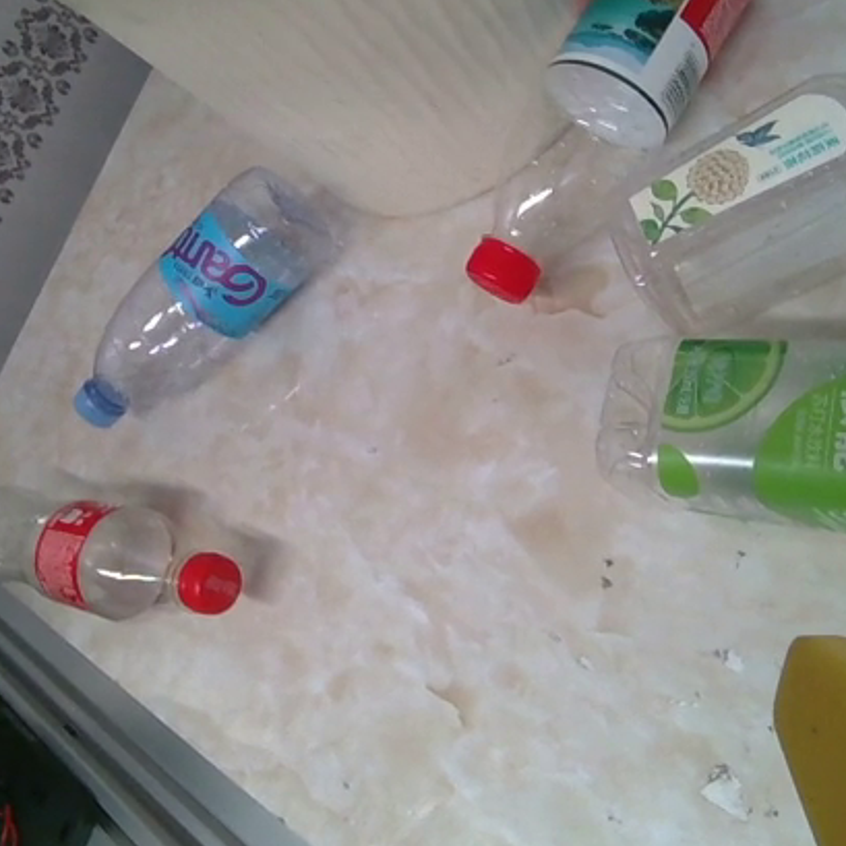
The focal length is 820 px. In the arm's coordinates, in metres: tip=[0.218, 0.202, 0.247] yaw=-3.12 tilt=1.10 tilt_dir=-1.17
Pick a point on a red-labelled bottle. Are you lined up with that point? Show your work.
Red-labelled bottle: at (654, 1)
Spot straight below the gripper: (815, 774)
Offset right in the picture ≈ 0.025 m (measured in the arm's xy plane; from this camera angle, the point appears left of the landing spot)
Offset up in the picture ≈ 0.294 m
Picture right, in the arm's axes = (cos(yaw), sin(yaw)) = (cos(-3.12), sin(-3.12)) = (-1.000, -0.022)
Picture up, in the arm's axes = (-sin(yaw), cos(yaw)) = (0.022, -1.000)
Move = offset right × picture right + offset up × picture up = 0.025 × (-1.000, -0.022) + 0.294 × (0.022, -1.000) = (-0.019, -0.295) m
Goal = tip + move = (0.218, 0.202) + (-0.019, -0.295) = (0.199, -0.093) m
Length of the move = √((-0.019)² + (-0.295)²) = 0.296 m
Lined up (within 0.02 m)? 0.296 ≥ 0.02, so no
